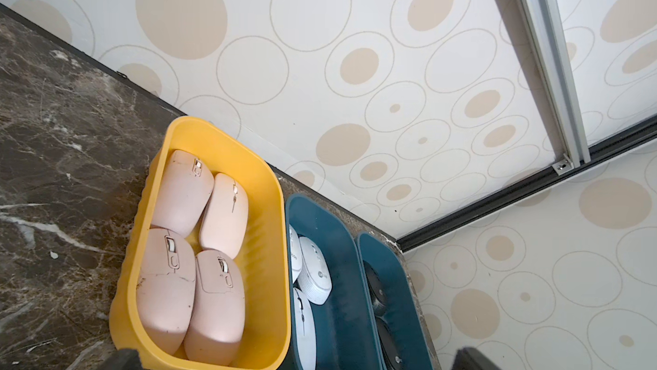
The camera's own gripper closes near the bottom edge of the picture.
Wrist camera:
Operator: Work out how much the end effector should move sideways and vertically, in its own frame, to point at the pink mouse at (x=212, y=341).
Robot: 7.5 cm to the left, 15.8 cm down
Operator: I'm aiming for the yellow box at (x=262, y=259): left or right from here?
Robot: left
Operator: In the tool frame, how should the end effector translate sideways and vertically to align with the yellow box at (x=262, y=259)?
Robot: 3.8 cm to the left, 15.4 cm down
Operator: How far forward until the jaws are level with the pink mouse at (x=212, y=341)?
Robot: 13.4 cm
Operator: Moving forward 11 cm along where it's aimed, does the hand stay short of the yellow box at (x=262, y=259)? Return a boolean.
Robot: true
